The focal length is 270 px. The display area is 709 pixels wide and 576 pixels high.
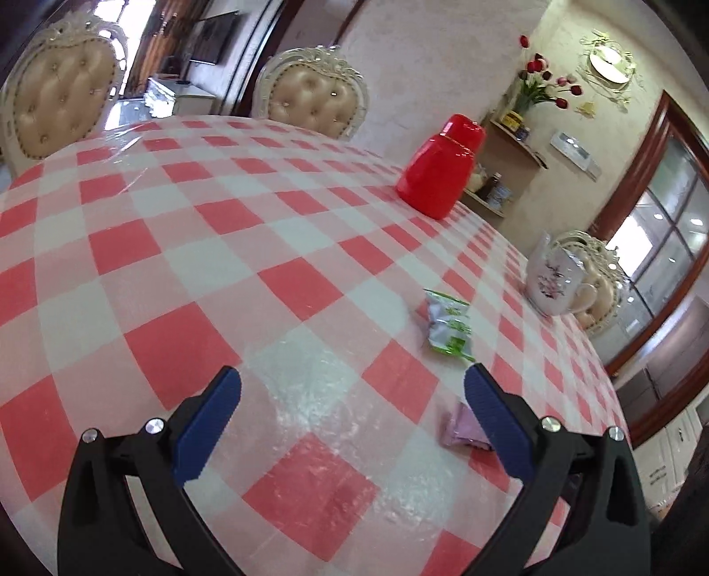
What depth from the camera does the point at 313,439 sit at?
136mm

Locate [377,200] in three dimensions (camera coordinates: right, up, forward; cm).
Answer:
(4.4, 16.5, 47.5)

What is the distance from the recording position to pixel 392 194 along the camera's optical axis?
551 millimetres

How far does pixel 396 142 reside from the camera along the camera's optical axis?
47.06 inches

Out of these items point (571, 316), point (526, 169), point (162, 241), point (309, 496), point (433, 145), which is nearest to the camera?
point (309, 496)

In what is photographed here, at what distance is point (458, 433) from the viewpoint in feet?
0.589

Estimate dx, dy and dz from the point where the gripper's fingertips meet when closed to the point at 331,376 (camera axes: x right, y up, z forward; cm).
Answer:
(-1.4, -2.1, 4.3)

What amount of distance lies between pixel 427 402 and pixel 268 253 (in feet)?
0.598

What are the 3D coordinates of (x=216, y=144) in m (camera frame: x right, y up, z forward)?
(-0.226, 0.242, 0.363)

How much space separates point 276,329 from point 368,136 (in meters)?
1.375

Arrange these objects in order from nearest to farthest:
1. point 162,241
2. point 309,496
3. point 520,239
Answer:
point 309,496 < point 162,241 < point 520,239

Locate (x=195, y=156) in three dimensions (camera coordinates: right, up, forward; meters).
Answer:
(-0.223, 0.191, 0.304)

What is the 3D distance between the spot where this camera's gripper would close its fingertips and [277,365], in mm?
57

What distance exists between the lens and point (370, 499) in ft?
0.396

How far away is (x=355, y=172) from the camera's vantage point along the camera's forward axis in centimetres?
55.2

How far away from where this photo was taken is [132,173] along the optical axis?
0.709 feet

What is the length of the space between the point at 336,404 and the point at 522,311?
1.425 ft

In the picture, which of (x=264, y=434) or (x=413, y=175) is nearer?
(x=264, y=434)

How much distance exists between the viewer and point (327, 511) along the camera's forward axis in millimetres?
107

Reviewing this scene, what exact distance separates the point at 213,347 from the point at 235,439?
2.27 inches

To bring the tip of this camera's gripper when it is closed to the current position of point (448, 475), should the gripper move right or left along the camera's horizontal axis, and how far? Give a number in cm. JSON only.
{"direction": "right", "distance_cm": 6.7}

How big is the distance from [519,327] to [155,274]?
478 millimetres

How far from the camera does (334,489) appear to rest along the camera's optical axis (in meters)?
0.119

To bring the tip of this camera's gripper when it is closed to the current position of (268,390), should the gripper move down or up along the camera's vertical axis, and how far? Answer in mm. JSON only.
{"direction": "down", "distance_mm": 22}

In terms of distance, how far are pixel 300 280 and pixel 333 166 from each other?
1.236 feet

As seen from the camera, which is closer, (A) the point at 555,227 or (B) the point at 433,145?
(B) the point at 433,145

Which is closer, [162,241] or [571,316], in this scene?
[162,241]
